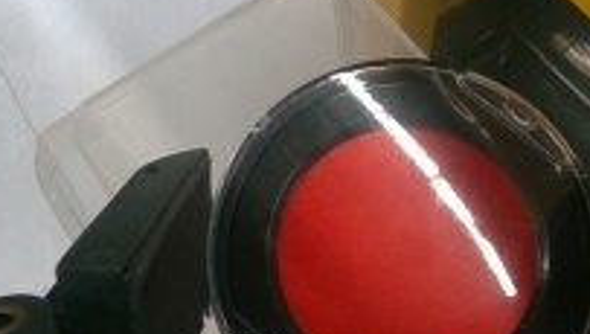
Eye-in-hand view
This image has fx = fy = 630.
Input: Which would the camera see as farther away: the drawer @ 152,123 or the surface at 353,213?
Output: the drawer @ 152,123
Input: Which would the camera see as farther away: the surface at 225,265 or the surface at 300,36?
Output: the surface at 300,36
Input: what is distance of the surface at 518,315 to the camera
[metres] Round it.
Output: 0.08 m
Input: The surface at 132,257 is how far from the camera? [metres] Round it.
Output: 0.07 m
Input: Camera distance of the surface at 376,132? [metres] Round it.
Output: 0.08 m
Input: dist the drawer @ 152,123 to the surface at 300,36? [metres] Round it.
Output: 0.04 m
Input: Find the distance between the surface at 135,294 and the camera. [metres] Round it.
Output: 0.07 m
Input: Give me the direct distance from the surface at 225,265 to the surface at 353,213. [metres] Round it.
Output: 0.02 m
